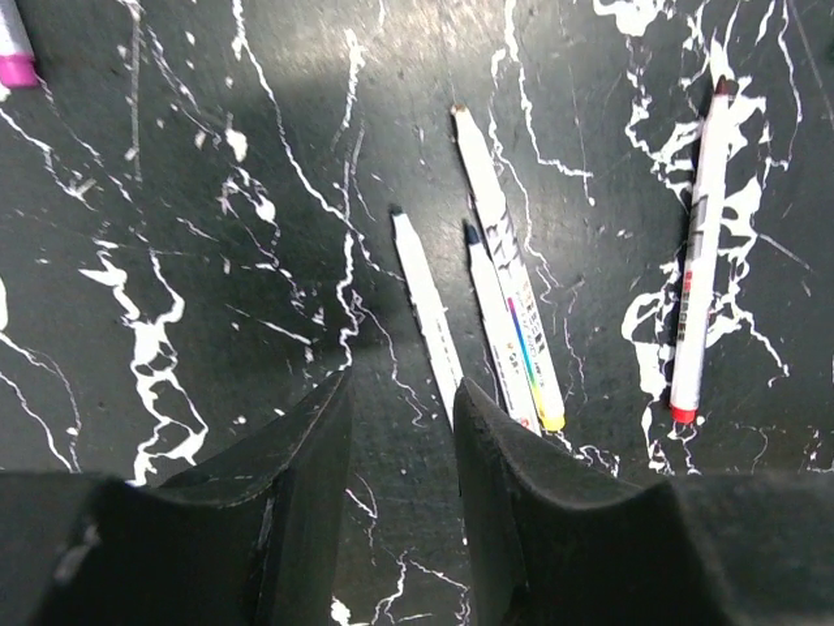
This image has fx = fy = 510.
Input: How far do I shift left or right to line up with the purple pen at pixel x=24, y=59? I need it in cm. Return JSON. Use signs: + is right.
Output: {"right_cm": -10.2}
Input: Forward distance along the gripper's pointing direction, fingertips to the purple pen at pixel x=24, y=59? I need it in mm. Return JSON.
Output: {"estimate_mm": 58}
